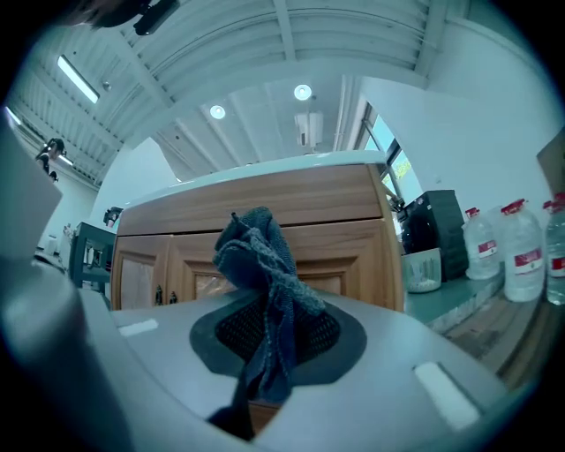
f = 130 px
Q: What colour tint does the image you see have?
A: A bluish-green tint
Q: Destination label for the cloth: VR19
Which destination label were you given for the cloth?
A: VR19
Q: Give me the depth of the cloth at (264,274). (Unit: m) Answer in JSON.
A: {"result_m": 0.09}
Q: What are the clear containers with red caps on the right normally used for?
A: They are normally used for holding water or another liquid.
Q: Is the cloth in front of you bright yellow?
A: No, it's dark blue.
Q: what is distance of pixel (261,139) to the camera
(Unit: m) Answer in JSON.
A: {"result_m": 5.72}
